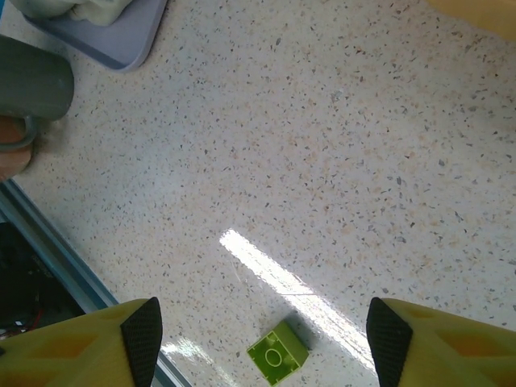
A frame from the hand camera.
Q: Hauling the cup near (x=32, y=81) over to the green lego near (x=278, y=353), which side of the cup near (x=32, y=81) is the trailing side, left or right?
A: Left
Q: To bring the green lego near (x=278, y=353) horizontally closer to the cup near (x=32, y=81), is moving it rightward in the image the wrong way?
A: Yes
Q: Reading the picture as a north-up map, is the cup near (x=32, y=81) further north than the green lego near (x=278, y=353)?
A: Yes
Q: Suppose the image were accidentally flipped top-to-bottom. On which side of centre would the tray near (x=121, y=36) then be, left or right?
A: Left
